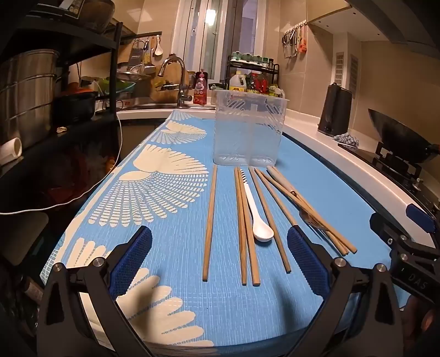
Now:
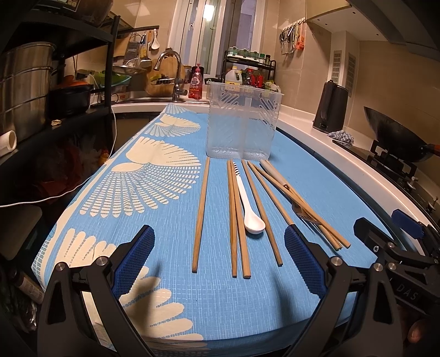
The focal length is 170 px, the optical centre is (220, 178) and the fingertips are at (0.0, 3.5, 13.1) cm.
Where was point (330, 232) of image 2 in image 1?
[338, 238]
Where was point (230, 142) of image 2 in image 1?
[237, 148]
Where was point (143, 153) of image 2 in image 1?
[150, 161]
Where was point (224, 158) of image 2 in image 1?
[231, 165]
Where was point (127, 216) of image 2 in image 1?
[137, 225]
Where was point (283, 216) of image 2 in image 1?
[290, 223]
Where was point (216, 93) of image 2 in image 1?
[221, 100]
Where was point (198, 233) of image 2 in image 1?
[207, 242]
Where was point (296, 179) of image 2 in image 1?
[303, 185]
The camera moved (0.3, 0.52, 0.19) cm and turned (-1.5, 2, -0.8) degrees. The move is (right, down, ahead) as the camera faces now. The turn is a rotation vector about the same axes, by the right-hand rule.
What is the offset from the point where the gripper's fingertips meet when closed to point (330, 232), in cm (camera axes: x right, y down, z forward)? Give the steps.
In image 1: (338, 238)
Lens distortion: too large to triangulate
Depth by eye: about 17.3 cm
Right of the camera: about 14.0 cm
Down from the camera: about 6.7 cm
Offset = (right, down, depth) - fingertips = (14.0, 6.7, 17.3) - (0.0, 3.5, 13.1) = (14.0, 3.2, 4.2) cm
Would the fingertips close on that exact spot? no
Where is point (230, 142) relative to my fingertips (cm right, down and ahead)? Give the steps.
In image 1: (237, 148)
Lens distortion: small
With the camera's turn undone = (237, 148) rotated by (1.5, -2, 0.8) degrees = (232, 144)
Shift in x = 232 - 230 = 2 px, too small to triangulate
Depth by eye: about 34.4 cm
Right of the camera: about 2.2 cm
Down from the camera: about -7.5 cm
Offset = (right, down, depth) - fingertips = (2.2, -7.5, 34.4) - (0.0, 3.5, 13.1) = (2.2, -11.0, 21.3) cm
Would the fingertips close on that exact spot? no
